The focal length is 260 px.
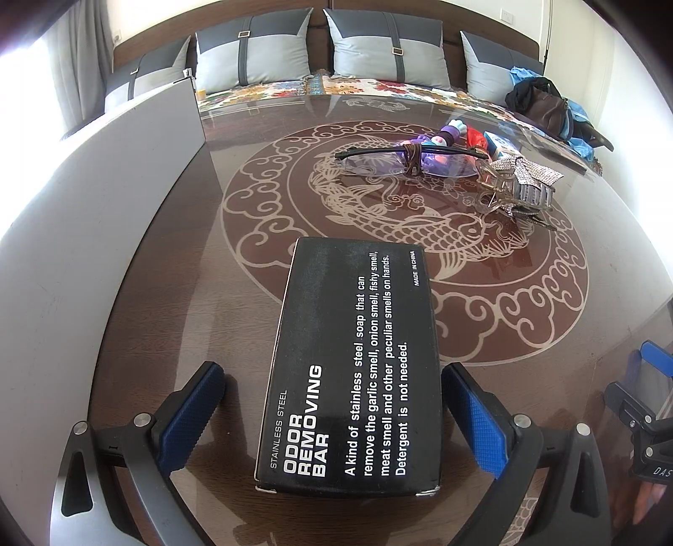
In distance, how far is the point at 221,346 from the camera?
0.400 ft

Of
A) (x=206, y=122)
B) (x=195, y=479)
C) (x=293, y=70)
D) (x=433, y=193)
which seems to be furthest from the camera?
(x=293, y=70)

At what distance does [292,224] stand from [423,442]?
14.9 centimetres

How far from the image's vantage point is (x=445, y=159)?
197mm

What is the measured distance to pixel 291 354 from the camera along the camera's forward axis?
0.08m

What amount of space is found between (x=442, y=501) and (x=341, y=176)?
0.765ft

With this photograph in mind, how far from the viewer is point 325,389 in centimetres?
7.7

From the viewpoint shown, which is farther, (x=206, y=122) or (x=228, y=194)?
(x=206, y=122)

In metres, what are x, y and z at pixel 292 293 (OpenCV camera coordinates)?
(-0.014, 0.001, 0.097)

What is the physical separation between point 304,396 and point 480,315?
0.358 feet

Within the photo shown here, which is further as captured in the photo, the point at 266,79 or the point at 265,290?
the point at 266,79

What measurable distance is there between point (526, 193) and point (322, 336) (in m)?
0.18

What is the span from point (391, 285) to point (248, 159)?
0.22 metres

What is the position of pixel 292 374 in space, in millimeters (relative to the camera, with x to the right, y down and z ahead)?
(-12, 26, 80)

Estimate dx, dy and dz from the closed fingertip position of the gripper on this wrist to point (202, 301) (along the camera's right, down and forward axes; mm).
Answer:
(-73, -29, 6)

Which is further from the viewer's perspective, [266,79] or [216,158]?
[266,79]

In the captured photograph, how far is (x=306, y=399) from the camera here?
7.5 cm

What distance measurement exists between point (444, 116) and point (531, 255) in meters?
0.34

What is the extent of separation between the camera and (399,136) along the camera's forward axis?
10.48 inches

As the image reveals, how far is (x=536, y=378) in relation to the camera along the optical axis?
0.348 ft

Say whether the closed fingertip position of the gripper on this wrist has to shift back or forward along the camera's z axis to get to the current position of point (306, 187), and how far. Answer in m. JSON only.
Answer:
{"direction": "forward", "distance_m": 0.066}

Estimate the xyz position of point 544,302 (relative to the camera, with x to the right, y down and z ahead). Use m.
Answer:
(0.147, 0.007, 0.134)

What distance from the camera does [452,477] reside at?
8.4 centimetres

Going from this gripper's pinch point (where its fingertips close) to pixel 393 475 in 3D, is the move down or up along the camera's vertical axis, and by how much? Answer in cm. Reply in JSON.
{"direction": "down", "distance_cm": 2.0}

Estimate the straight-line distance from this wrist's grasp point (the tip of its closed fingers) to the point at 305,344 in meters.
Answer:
0.05

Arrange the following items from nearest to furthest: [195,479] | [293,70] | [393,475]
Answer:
[393,475] < [195,479] < [293,70]

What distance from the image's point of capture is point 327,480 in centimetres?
6.1
